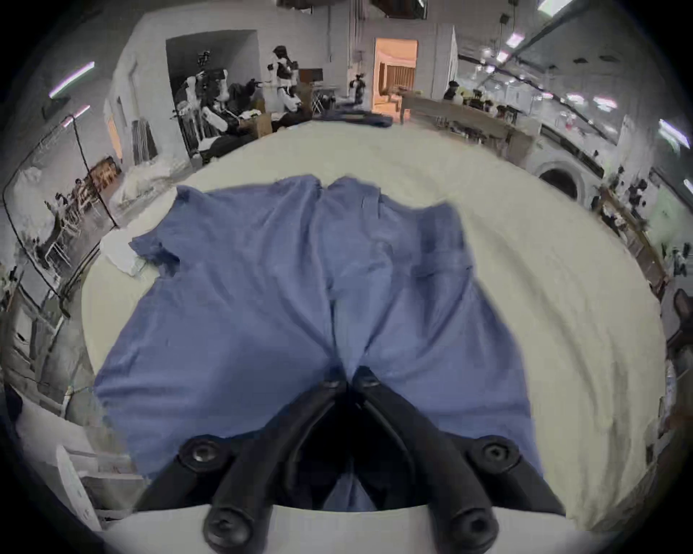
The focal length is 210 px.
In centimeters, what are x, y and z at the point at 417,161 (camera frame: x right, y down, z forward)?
(14.7, -24.3, 36.9)

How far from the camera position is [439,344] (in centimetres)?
15.1

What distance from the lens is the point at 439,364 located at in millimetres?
145

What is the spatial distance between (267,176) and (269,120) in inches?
110.58

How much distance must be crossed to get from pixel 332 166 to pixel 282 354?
30.9 cm

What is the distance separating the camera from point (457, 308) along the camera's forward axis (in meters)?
0.167

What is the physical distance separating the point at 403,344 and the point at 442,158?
464mm

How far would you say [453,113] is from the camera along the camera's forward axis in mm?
885

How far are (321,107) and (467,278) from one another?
14.511 feet

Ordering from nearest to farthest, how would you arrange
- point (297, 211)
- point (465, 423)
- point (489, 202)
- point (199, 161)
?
point (465, 423) → point (297, 211) → point (489, 202) → point (199, 161)

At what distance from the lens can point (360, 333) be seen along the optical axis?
0.151 meters

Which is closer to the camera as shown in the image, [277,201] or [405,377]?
[405,377]

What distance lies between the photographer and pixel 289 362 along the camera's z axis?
14.4cm

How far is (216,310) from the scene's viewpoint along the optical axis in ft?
0.515

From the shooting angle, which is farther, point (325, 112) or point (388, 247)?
point (325, 112)

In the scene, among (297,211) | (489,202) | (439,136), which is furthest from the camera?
(439,136)

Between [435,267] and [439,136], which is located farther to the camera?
[439,136]

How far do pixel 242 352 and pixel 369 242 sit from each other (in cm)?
15.5

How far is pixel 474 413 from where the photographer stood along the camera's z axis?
118mm

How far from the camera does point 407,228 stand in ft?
0.734

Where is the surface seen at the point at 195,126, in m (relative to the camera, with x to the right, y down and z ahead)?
(-2.326, -2.329, 2.007)

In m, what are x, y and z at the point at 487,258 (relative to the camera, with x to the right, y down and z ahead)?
(0.161, -0.022, 0.200)

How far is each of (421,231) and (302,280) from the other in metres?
0.144
